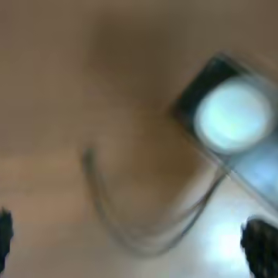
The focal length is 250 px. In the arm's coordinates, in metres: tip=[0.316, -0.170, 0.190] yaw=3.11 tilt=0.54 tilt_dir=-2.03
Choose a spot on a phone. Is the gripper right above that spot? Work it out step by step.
Phone: pixel (256, 146)
Going straight down, the gripper lands at: (89, 173)
Gap right in the picture ≈ 0.127 m
Gap up in the picture ≈ 0.032 m
Picture right, in the arm's axes = (cos(yaw), sin(yaw)) = (cos(3.11), sin(3.11)) = (-1.000, 0.032)
Picture up, in the arm's axes = (-sin(yaw), cos(yaw)) = (-0.032, -1.000)
Move = gap right * picture right + gap up * picture up = 0.127 * (-1.000, 0.032) + 0.032 * (-0.032, -1.000) = (-0.128, -0.028) m
Target = tip + move = (0.316, -0.170) + (-0.128, -0.028) = (0.188, -0.198) m
Length of the move = sqrt((-0.128)^2 + (-0.028)^2) = 0.131 m
Lined up (within 0.02 m)? 0.131 >= 0.02, so no
